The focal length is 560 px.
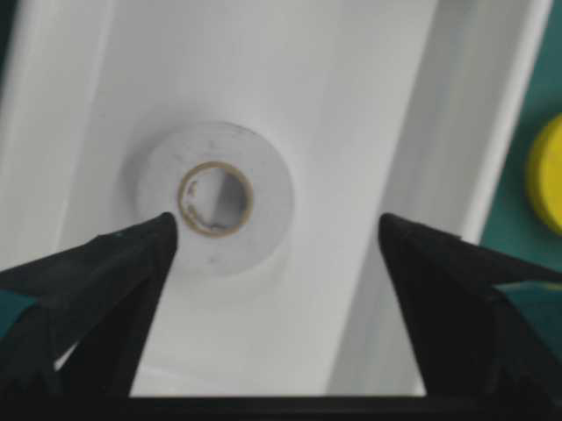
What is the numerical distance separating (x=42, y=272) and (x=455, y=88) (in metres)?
0.228

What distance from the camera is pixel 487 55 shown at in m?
0.262

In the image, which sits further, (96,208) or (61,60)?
(96,208)

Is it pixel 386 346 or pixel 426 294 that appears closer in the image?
pixel 426 294

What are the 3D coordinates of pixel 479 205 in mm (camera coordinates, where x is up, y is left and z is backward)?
(0, -92, -249)

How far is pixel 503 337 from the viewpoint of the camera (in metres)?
0.093

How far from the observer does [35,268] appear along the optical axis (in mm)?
111

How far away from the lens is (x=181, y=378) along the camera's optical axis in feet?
0.968

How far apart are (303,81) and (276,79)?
0.014 m

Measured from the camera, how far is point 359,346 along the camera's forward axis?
295 mm

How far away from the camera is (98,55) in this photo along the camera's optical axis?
0.280m

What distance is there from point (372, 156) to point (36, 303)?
0.217 m

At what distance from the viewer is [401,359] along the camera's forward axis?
0.271 m

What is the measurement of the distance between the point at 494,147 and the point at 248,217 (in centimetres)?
11.6

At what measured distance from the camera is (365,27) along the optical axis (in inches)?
11.07

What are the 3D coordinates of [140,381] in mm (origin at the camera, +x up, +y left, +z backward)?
(-92, 69, -293)

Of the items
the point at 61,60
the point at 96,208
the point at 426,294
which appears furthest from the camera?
the point at 96,208

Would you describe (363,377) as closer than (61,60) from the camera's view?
No

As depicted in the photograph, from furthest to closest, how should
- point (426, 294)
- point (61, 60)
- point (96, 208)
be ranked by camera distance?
point (96, 208), point (61, 60), point (426, 294)

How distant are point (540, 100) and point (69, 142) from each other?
0.240m

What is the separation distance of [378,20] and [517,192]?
11.4 cm

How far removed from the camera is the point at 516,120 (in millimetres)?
285

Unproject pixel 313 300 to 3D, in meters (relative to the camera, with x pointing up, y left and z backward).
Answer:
(-0.049, -0.021, -0.293)
